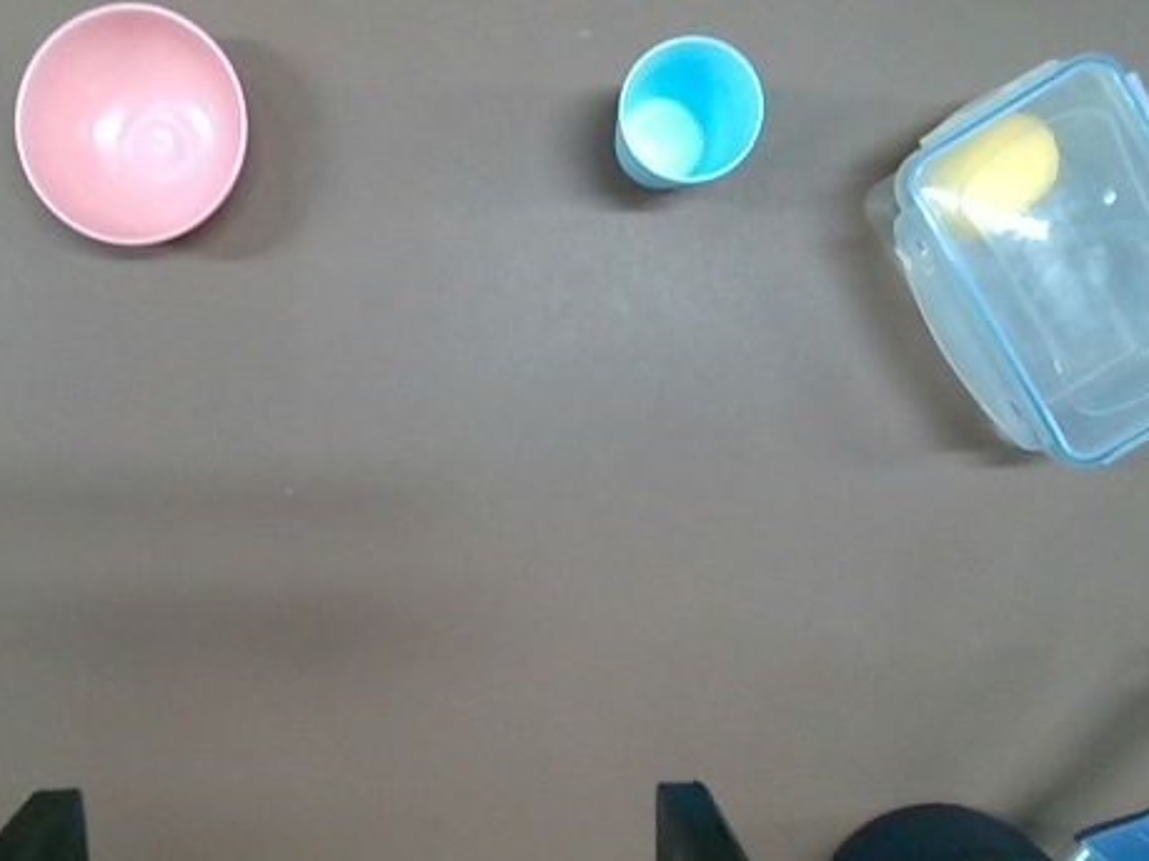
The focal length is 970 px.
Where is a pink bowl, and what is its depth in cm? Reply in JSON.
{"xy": [128, 103], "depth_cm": 58.0}
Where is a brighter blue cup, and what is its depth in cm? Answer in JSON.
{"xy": [692, 103], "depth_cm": 57.5}
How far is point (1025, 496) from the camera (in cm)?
60.5
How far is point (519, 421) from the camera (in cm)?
60.9
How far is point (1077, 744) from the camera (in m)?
0.619
